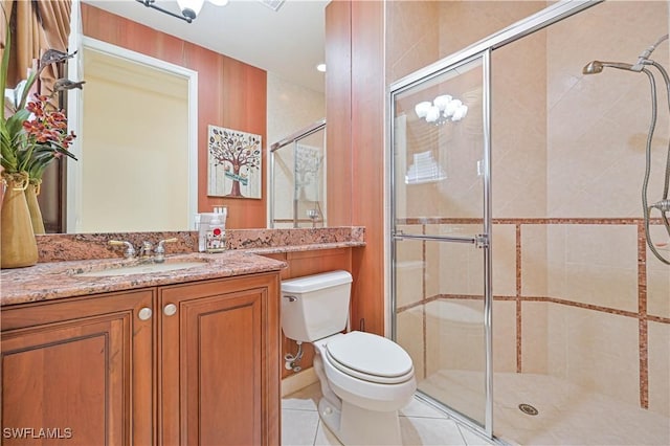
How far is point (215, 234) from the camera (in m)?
1.294
